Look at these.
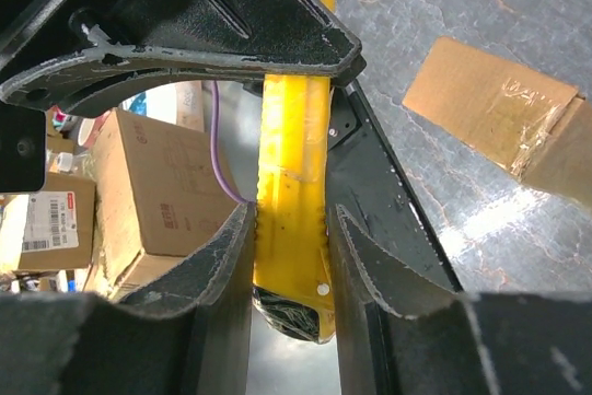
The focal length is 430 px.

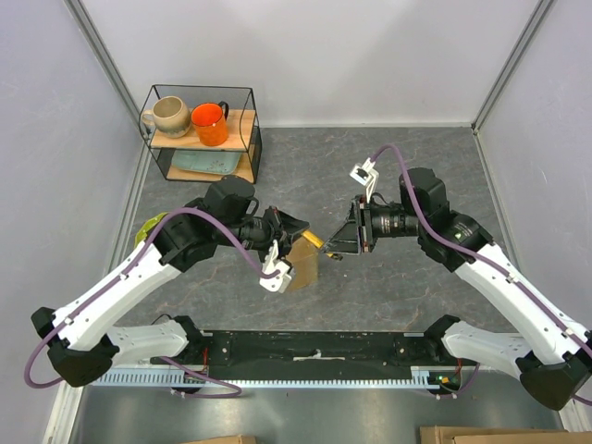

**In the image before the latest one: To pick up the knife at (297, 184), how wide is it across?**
0.9 inches.

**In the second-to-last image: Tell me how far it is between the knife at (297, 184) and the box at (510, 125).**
5.5 inches.

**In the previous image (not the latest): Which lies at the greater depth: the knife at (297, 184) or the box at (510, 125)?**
The box.

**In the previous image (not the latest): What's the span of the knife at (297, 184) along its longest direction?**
3.3 inches.

